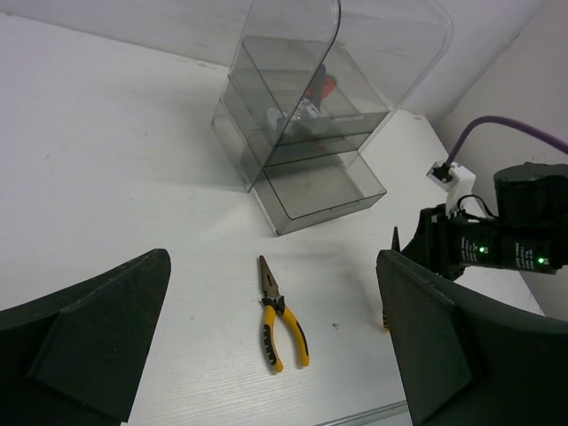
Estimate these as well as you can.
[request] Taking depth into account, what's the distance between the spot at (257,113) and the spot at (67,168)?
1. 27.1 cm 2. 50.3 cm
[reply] 1
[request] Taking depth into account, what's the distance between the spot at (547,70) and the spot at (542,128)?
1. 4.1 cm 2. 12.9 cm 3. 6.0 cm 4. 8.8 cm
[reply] 2
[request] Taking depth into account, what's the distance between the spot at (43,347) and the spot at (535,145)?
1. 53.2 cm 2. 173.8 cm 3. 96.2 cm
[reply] 3
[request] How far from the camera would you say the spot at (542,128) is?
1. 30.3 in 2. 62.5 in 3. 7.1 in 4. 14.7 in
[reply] 1
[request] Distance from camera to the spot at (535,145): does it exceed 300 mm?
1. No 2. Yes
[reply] 2
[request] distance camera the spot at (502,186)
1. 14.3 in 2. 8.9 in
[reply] 1
